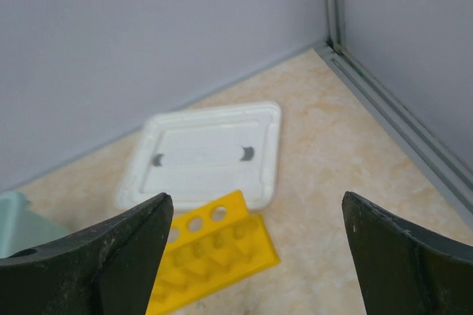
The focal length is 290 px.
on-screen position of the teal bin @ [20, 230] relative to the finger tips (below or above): below
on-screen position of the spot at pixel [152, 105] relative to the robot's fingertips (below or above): above
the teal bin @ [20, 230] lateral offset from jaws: 30.5 cm to the left
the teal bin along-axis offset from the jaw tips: 8.1 cm
